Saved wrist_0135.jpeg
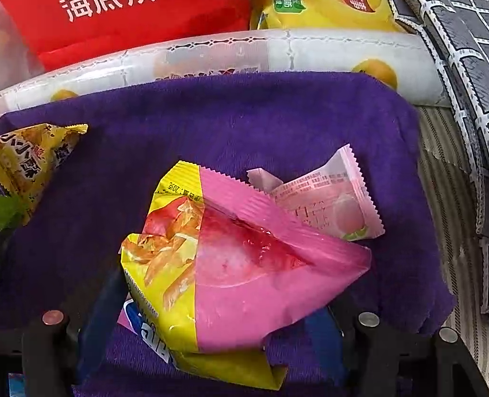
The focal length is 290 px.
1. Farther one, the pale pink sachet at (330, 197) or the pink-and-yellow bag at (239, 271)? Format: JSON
{"value": "pale pink sachet"}
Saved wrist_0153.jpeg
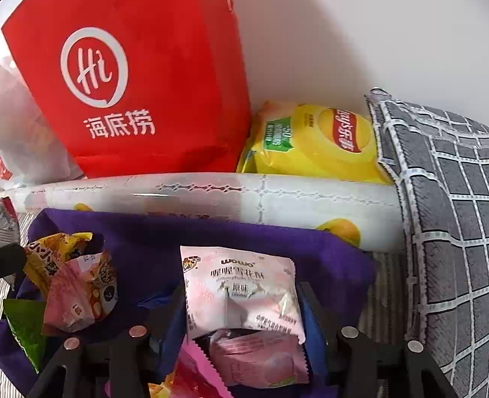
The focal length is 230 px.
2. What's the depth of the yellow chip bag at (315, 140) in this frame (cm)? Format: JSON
{"value_cm": 21.7}
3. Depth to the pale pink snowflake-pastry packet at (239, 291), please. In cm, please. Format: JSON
{"value_cm": 9.2}
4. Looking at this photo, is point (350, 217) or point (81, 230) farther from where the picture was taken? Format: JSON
{"value": "point (81, 230)"}
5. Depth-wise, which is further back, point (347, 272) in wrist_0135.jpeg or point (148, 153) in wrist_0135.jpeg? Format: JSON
{"value": "point (148, 153) in wrist_0135.jpeg"}
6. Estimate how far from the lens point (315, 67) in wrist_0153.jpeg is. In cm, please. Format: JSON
{"value_cm": 23.3}
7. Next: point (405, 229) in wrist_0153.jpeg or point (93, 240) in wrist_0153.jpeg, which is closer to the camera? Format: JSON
{"value": "point (405, 229) in wrist_0153.jpeg"}
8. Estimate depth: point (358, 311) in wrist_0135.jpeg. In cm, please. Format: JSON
{"value_cm": 8.1}
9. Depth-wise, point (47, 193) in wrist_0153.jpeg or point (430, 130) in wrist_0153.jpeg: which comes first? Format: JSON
{"value": "point (430, 130) in wrist_0153.jpeg"}
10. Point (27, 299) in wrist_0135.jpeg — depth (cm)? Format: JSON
{"value_cm": 15.5}
